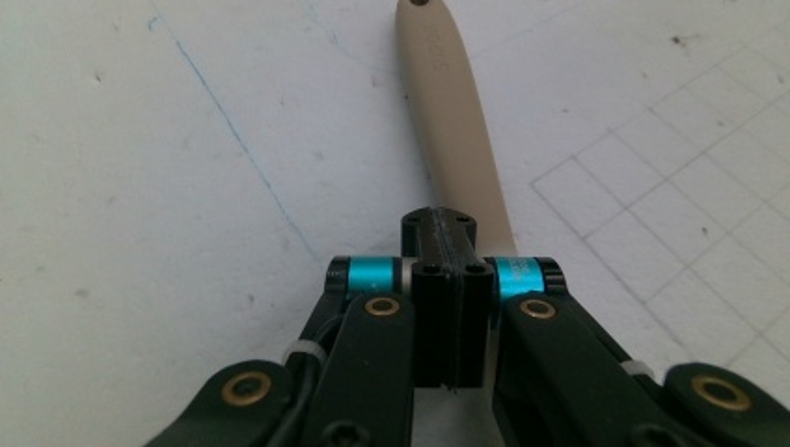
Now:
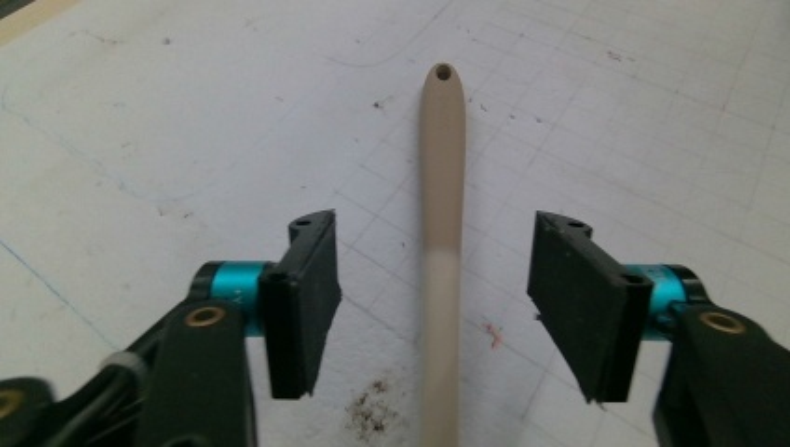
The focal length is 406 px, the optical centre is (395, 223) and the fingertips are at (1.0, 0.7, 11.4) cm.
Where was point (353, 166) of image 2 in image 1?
[637, 106]
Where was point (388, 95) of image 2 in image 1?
[694, 33]
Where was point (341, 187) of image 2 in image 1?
[619, 127]
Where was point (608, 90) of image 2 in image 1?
out of view
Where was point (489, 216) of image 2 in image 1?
out of view
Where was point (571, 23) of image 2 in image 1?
out of view
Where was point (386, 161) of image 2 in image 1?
[686, 113]
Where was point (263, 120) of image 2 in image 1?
[520, 16]
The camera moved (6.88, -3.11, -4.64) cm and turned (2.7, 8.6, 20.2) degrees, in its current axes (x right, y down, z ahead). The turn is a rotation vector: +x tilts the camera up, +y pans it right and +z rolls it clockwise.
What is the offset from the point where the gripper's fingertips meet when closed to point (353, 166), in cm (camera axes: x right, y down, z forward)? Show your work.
Match in image 1: (637, 106)
Lens distortion: small
Corrected for the turn = (637, 106) rotated by (-2.7, -8.6, -20.2) degrees = (513, 73)
Disparity in x = 513 - 353 = 160 px
Pixels from centre = 513 - 395 = 118 px
Depth = (focal length · move right - pixels from centre · move ahead) / disparity = (406 · 6.88 - 118 · (-4.64)) / 160 = (2793.28 - (-547.52)) / 160 = 3340.8 / 160 = 20.9 cm
Right of the camera = (x - centre x) · depth / focal length = (353 - 395) · 20.9 / 406 = -2.2 cm
Down from the camera = (y - centre y) · depth / focal length = (166 - 223) · 20.9 / 406 = -2.9 cm
Offset = (right, down, depth) - fingertips = (-2.2, -2.9, 20.9) - (1.0, 0.7, 11.4) = (-3.2, -3.6, 9.5) cm
Between the fingers? no
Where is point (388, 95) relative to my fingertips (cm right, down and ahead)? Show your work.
Match in image 1: (694, 33)
Lens distortion: small
Corrected for the turn = (694, 33) rotated by (-2.7, -8.6, -20.2) degrees = (535, -3)
Disparity in x = 535 - 388 = 147 px
Pixels from centre = 535 - 395 = 140 px
Depth = (focal length · move right - pixels from centre · move ahead) / disparity = (406 · 6.88 - 140 · (-4.64)) / 147 = (2793.28 - (-649.6)) / 147 = 3442.88 / 147 = 23.4 cm
Right of the camera = (x - centre x) · depth / focal length = (388 - 395) · 23.4 / 406 = -0.4 cm
Down from the camera = (y - centre y) · depth / focal length = (95 - 223) · 23.4 / 406 = -7.4 cm
Offset = (right, down, depth) - fingertips = (-0.4, -7.4, 23.4) - (1.0, 0.7, 11.4) = (-1.4, -8.1, 12.0) cm
Between the fingers? no
